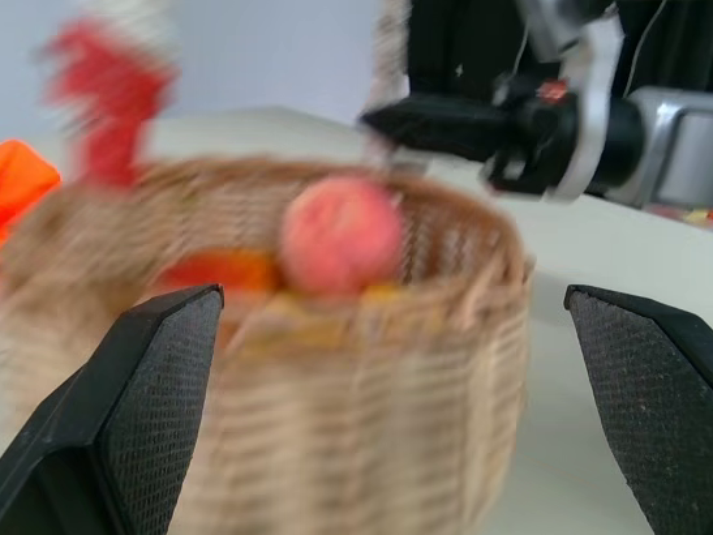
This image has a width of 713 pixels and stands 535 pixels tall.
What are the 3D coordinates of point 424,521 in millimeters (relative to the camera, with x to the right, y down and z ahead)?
(22, 81, 163)

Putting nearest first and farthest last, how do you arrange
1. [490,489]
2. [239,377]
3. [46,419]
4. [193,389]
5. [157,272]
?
[46,419] < [193,389] < [239,377] < [490,489] < [157,272]

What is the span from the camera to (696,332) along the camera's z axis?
2.92 inches

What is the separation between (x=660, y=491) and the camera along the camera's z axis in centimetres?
7.5

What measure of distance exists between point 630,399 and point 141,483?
75mm

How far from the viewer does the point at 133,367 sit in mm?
66

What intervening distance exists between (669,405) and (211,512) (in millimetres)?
107

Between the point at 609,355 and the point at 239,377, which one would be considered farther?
the point at 239,377

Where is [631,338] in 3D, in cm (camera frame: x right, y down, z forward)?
(4.4, 1.1, 8.2)

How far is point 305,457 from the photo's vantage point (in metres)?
0.130

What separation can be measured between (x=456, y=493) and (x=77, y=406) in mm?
137

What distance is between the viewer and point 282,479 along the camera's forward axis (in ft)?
0.428

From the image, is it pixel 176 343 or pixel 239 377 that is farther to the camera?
pixel 239 377

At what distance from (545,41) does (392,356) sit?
0.193 meters

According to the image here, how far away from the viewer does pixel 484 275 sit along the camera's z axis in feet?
0.527

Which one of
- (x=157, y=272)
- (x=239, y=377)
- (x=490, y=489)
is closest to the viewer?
(x=239, y=377)

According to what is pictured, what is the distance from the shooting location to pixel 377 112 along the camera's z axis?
255mm

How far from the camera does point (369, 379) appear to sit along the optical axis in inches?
5.06

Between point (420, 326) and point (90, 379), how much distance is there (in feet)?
0.291

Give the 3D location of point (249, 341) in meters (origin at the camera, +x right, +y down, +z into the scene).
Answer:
(-0.025, 0.017, 0.120)

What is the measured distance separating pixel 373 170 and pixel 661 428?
0.198 meters

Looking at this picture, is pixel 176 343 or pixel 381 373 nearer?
pixel 176 343

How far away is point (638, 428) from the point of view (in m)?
0.081
